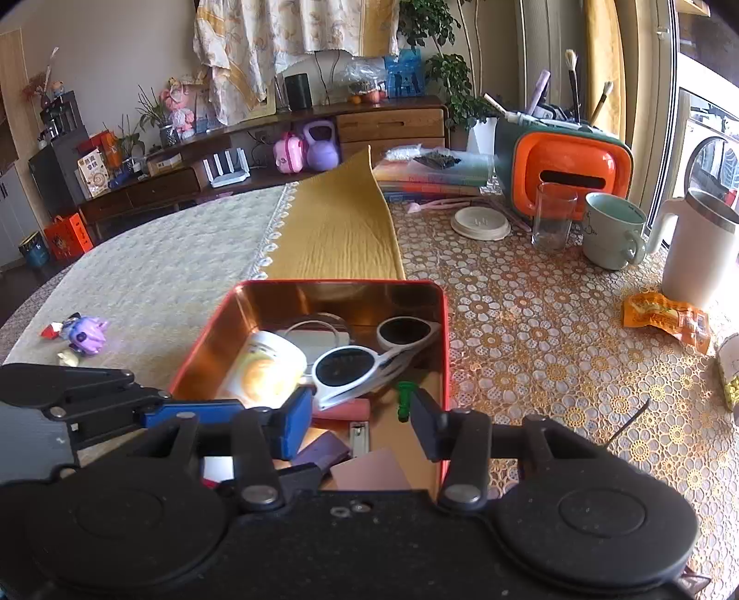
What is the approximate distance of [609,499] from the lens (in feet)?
0.149

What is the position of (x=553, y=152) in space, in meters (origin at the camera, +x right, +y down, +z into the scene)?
(0.240, -0.206, 0.351)

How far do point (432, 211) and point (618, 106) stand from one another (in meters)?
1.217

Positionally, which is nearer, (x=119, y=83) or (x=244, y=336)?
(x=244, y=336)

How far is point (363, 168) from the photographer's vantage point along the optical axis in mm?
540

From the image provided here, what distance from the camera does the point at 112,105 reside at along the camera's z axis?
157.8cm

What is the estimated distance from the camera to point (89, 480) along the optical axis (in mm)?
47

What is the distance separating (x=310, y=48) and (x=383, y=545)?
6.150 feet

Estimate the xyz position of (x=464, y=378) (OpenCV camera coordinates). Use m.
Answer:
(0.083, 0.052, 0.269)

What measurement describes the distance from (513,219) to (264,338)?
386mm

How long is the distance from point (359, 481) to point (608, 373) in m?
0.231

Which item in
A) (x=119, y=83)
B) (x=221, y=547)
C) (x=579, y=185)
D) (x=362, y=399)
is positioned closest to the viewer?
(x=221, y=547)

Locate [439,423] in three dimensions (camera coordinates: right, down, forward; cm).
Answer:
(2.2, 3.2, 9.7)

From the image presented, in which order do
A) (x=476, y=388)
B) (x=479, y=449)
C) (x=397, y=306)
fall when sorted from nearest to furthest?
(x=479, y=449)
(x=476, y=388)
(x=397, y=306)

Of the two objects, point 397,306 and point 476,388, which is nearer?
point 476,388

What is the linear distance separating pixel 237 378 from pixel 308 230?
0.325 m

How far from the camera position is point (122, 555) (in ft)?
0.107

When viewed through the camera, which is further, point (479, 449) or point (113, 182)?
point (113, 182)

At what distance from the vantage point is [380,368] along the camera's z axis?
0.238 metres

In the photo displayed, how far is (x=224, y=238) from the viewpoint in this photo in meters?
0.503

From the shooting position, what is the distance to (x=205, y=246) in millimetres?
498

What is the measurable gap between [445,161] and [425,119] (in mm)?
1122

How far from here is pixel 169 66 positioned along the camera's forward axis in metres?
1.438
